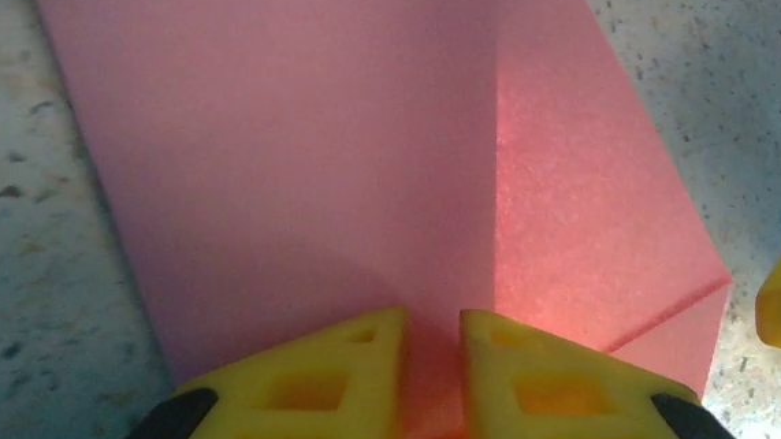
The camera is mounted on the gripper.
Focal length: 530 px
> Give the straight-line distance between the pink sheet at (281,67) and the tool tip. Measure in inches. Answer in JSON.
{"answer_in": 2.2}
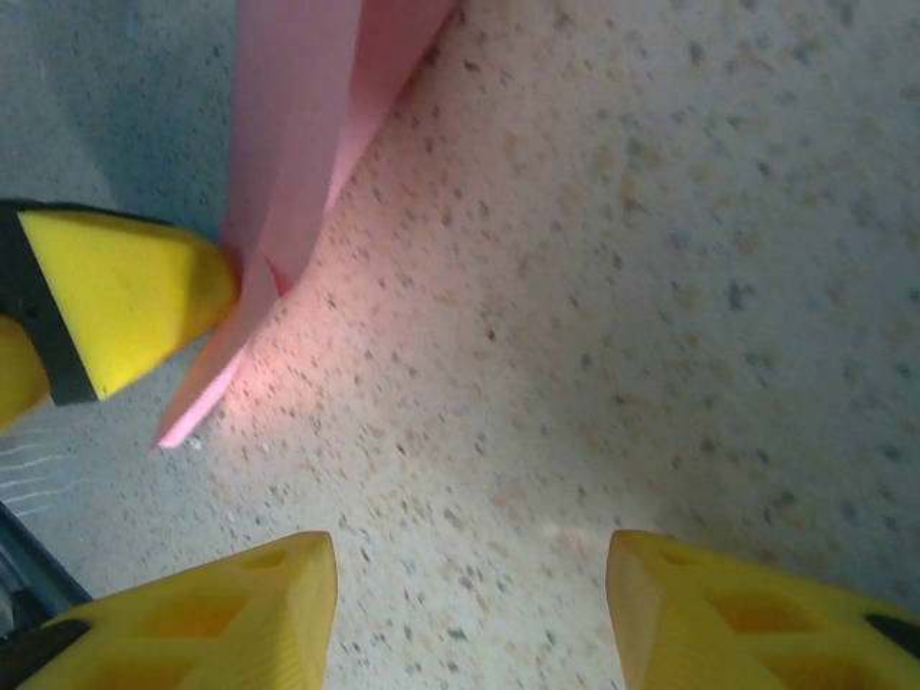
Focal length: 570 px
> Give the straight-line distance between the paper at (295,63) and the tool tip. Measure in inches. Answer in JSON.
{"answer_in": 5.1}
